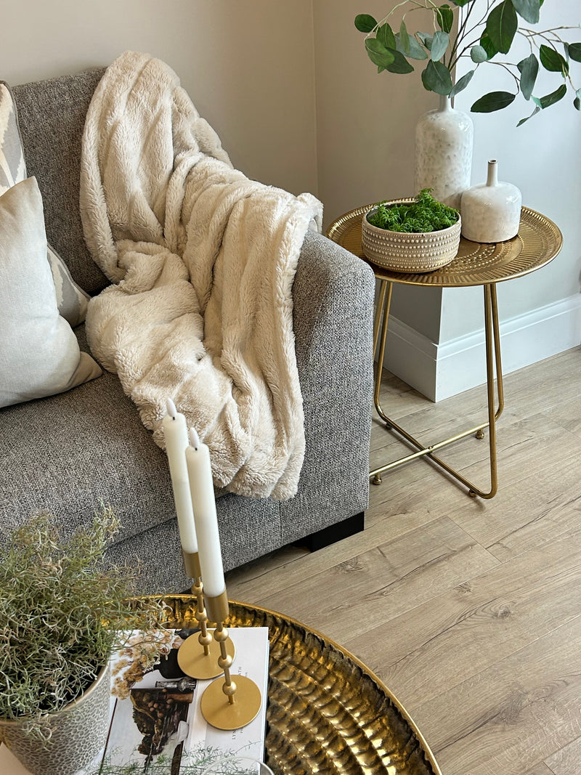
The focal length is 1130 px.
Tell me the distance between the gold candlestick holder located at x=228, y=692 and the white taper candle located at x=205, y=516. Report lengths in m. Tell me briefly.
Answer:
Roughly 0.31 m.
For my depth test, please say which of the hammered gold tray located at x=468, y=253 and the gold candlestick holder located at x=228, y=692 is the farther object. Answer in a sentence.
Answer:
My answer is the hammered gold tray.
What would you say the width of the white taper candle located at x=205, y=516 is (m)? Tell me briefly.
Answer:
Maybe 0.03 m.
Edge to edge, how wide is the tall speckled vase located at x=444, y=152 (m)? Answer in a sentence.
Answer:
I'd estimate 0.11 m.
